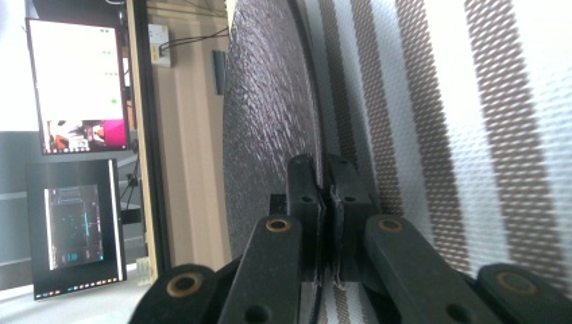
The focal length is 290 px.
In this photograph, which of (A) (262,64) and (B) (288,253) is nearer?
(B) (288,253)

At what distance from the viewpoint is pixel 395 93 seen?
4.17 inches

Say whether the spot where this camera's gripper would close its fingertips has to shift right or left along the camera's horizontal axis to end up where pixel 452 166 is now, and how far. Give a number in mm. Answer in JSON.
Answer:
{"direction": "right", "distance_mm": 41}

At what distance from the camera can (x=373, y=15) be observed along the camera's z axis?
0.113m

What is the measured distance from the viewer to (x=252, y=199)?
8.87 inches

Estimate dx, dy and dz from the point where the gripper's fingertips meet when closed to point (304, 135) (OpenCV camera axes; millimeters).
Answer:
(-2, -19, 24)

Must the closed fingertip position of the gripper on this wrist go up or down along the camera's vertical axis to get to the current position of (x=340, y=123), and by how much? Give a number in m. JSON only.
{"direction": "up", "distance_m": 0.025}

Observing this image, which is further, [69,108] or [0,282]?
[0,282]

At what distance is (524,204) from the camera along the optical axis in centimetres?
7.2

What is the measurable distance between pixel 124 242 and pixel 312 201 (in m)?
1.696

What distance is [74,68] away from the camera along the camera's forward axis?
134.4 centimetres

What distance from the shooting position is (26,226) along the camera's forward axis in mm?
1503

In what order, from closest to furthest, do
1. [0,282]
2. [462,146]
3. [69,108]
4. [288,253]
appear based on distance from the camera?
[288,253], [462,146], [69,108], [0,282]

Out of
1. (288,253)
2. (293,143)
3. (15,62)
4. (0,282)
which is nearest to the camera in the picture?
(288,253)

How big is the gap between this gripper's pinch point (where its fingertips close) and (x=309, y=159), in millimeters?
9

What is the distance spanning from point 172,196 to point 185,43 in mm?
663

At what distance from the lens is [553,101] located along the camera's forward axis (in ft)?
0.213

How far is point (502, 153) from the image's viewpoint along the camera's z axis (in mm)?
75

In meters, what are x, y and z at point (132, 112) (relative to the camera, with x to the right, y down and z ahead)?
(-0.767, -0.243, 1.449)

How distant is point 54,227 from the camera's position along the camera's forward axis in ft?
4.327

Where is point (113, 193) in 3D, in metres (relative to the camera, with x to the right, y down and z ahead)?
(-0.848, 0.158, 1.425)

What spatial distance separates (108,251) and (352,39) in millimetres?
1618

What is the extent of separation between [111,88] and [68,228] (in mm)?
687

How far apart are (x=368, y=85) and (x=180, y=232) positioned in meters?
1.196

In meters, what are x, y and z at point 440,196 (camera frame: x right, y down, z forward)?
(0.049, 0.011, 0.093)

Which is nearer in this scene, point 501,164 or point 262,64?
point 501,164
